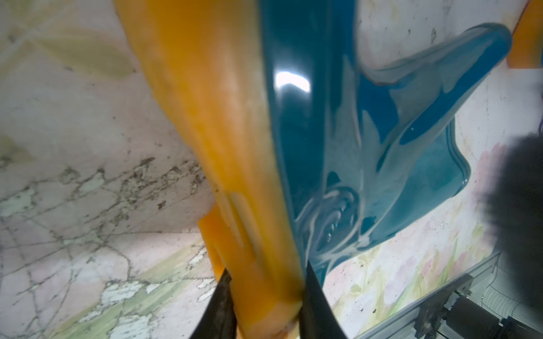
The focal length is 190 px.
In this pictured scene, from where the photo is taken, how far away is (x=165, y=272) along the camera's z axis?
0.11 meters

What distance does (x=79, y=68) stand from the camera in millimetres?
74

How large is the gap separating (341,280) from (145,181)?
0.20m

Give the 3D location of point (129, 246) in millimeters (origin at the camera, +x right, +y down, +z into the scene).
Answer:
(-72, 40, 100)

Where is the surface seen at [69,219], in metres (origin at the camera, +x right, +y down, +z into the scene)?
(-0.089, 0.023, 0.085)

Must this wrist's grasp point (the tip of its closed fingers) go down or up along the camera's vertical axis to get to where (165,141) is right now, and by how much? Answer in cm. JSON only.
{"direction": "up", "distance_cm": 6.1}

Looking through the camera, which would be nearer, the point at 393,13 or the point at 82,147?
the point at 82,147

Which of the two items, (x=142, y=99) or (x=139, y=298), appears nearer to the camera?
(x=142, y=99)

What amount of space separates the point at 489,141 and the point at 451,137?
120mm

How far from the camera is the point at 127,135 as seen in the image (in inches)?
3.40

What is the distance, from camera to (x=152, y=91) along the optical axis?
0.282 ft

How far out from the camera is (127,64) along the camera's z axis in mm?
80

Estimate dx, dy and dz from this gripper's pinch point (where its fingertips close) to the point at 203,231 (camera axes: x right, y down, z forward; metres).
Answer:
(-0.036, -0.015, 0.013)

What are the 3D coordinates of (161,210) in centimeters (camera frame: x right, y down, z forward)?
(-5.7, 2.3, 10.1)

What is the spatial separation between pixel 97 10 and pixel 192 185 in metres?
0.08

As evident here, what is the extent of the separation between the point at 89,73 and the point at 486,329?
579 millimetres

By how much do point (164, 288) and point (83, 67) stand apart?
11.3 centimetres

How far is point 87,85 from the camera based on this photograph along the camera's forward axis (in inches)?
3.01

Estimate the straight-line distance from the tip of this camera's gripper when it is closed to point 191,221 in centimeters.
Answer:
5.1

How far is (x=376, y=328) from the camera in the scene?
271 millimetres

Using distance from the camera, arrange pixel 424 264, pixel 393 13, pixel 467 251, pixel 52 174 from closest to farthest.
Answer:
1. pixel 52 174
2. pixel 393 13
3. pixel 424 264
4. pixel 467 251

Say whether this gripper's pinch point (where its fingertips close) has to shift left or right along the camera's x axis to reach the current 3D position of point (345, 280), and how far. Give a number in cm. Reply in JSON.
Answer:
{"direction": "right", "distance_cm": 8.2}

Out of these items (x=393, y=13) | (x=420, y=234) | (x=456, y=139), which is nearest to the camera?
(x=393, y=13)

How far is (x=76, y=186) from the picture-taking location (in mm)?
84

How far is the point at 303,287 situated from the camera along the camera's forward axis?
0.07m

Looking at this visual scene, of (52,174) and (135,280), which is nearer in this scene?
(52,174)
